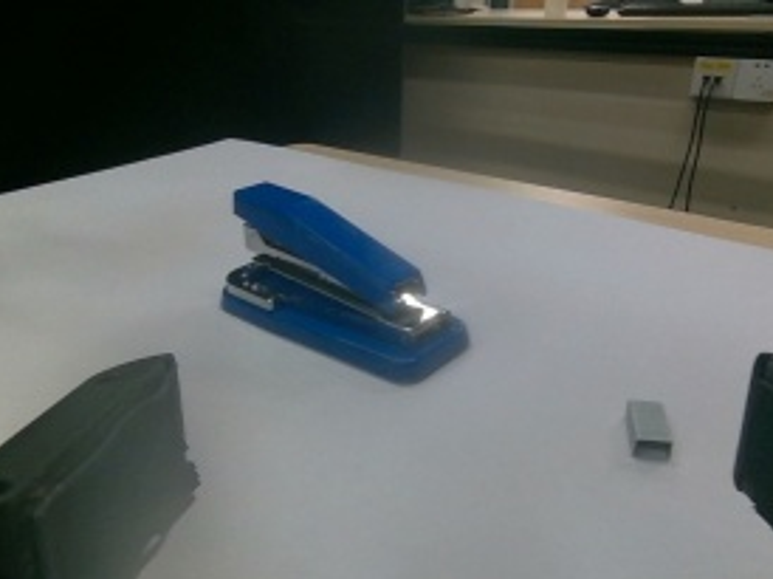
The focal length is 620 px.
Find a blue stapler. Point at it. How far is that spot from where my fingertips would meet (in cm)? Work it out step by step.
Where the fingertips would meet: at (453, 374), depth ≈ 11.2 cm
Blue stapler: at (325, 289), depth ≈ 29.4 cm
Ahead = object depth - fingertip depth = 29.4 - 11.2 = 18.2 cm
Right of the fingertips ≈ -4.7 cm
Down from the fingertips ≈ -3.0 cm
Distance = √(ahead² + right² + down²) = √(18.2² + (-4.7)² + (-3.0)²) = 19.0 cm
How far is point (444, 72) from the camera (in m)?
1.620
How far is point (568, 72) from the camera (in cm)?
144.8
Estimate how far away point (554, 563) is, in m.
0.181
